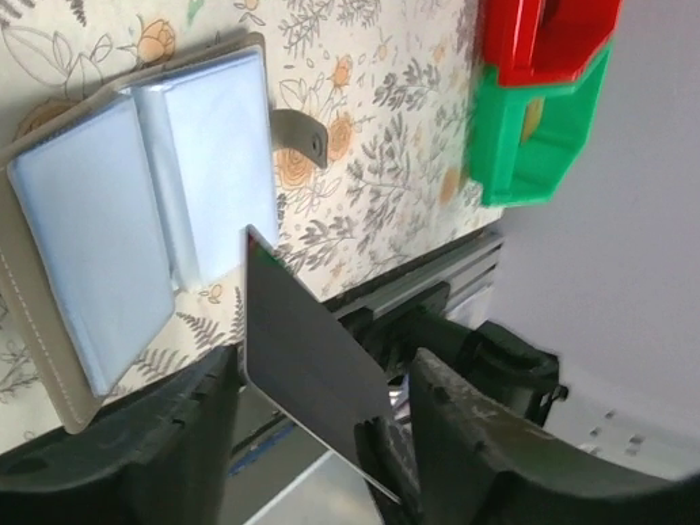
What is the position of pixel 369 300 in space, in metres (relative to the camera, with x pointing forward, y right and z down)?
(0.483, 0.016, 0.032)

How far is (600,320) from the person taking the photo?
30.60 inches

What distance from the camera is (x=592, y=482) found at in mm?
63

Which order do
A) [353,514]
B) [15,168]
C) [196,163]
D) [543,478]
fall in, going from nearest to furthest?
[543,478]
[15,168]
[196,163]
[353,514]

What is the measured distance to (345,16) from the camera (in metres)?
0.33

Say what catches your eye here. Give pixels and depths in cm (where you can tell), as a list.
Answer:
- dark card [304, 353]
- green bin [537, 136]: 67.2 cm
- red bin [544, 21]
- card holder [117, 224]: 20.5 cm

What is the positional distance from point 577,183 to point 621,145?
0.220ft

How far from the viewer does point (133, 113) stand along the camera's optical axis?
8.08 inches

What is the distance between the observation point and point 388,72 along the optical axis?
15.27 inches

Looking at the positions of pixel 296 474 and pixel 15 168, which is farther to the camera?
pixel 296 474

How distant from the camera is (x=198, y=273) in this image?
10.33 inches

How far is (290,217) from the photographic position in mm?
342

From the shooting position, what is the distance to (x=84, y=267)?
0.632 feet

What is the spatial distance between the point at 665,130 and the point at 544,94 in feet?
0.88

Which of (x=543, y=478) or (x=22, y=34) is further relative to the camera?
(x=22, y=34)

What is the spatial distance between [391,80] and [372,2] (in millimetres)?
61

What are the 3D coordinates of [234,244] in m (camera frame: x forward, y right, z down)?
(0.274, -0.055, -0.008)
